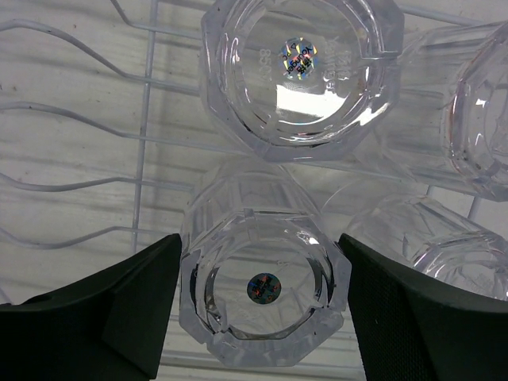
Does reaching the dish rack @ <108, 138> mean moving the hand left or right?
left
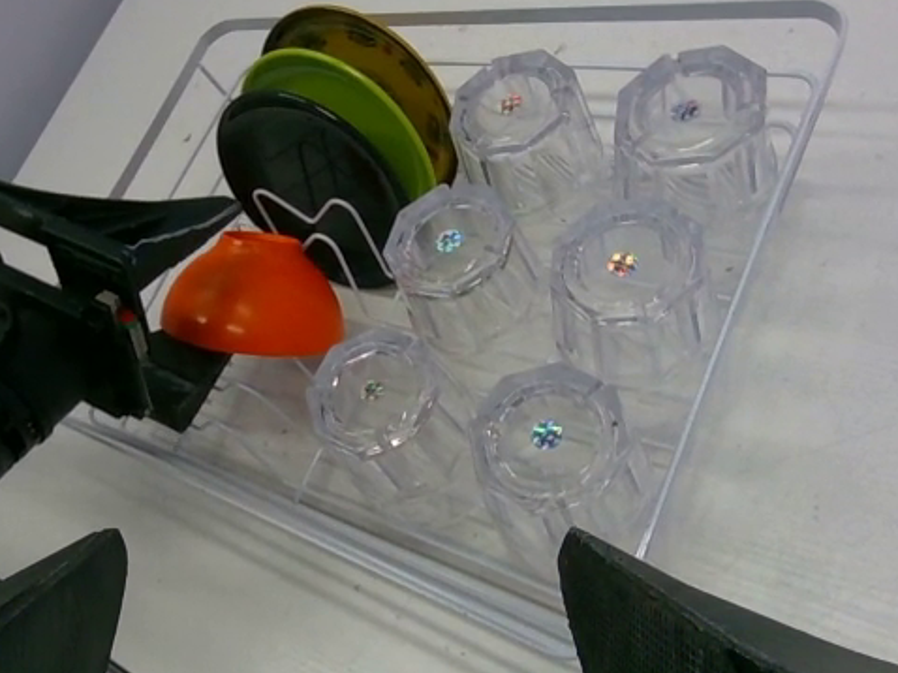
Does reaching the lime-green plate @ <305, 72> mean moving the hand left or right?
left
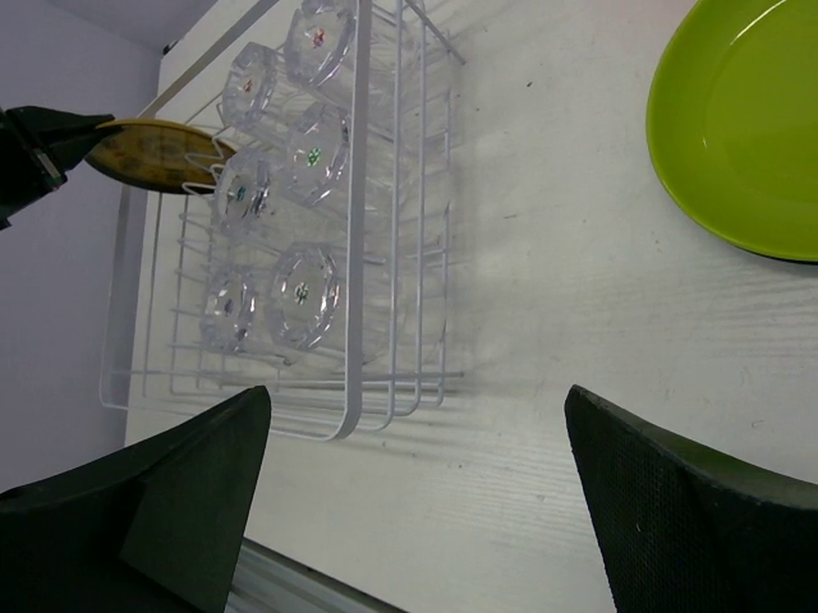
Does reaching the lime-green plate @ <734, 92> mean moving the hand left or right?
right
